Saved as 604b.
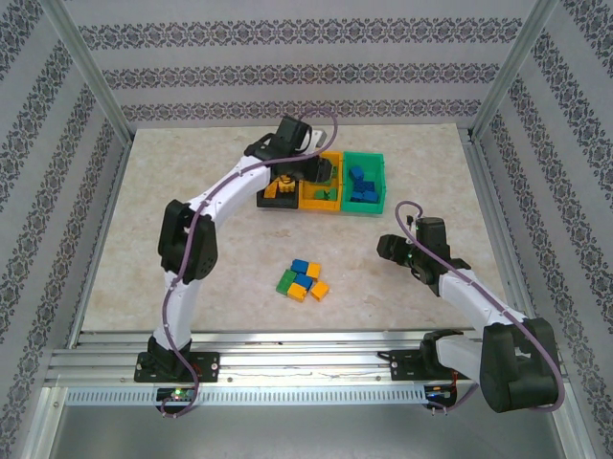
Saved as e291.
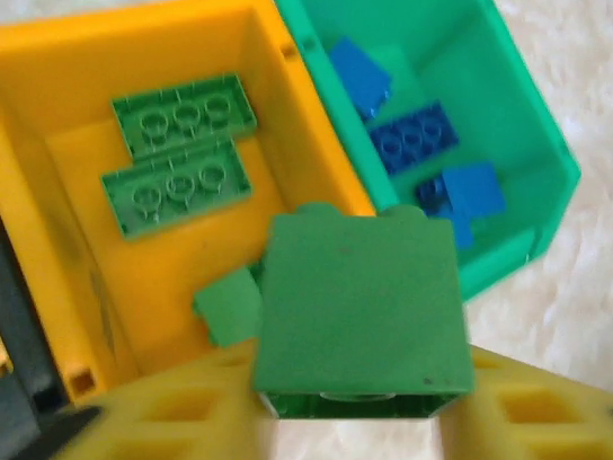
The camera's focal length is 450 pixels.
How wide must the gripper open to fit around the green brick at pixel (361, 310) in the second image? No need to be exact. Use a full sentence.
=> The physical width of the green brick at pixel (361, 310) in the second image comes out to 3 cm.
